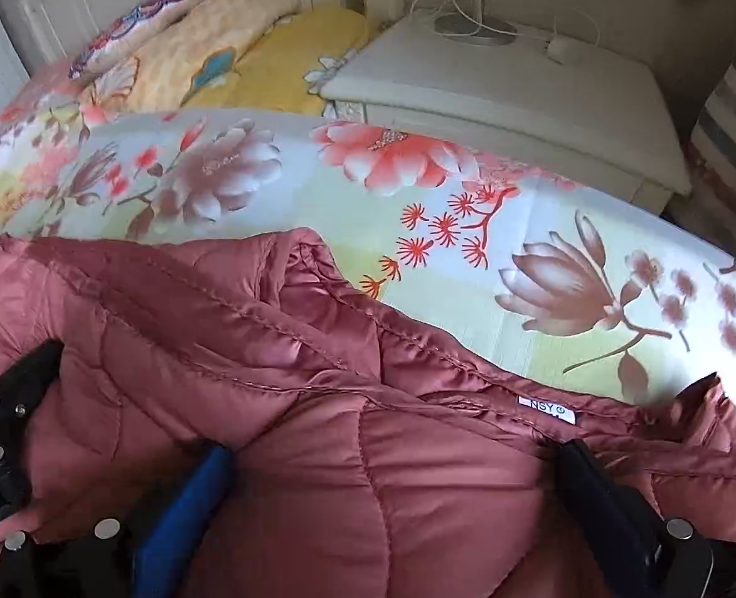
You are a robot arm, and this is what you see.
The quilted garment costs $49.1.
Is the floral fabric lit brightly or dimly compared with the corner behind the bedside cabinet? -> The floral fabric is brightly lit, while the corner behind the cabinet is darker.
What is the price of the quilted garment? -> The quilted garment costs $49.1.
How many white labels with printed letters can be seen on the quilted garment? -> One
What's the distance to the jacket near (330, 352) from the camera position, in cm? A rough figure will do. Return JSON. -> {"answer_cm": 10}
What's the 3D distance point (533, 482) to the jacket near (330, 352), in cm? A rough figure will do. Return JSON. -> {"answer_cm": 7}
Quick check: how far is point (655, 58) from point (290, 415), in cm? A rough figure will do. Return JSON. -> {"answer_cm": 87}
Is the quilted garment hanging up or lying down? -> Lying down on the bed
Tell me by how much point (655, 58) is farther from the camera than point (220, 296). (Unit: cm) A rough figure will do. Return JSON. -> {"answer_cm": 38}
